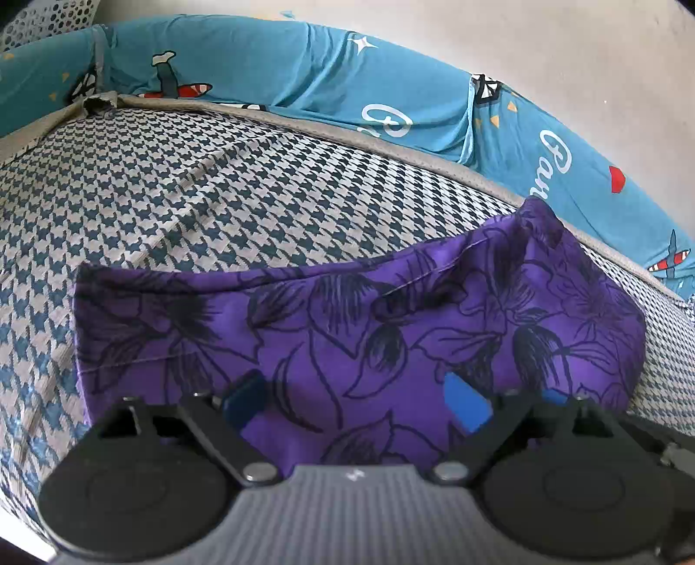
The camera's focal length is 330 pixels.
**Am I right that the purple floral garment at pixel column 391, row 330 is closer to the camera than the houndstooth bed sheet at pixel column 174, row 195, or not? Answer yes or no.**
Yes

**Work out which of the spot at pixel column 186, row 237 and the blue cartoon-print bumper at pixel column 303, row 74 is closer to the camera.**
The spot at pixel column 186, row 237

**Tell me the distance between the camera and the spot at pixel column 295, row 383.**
0.157 m

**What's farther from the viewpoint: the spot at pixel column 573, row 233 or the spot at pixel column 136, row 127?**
The spot at pixel column 573, row 233

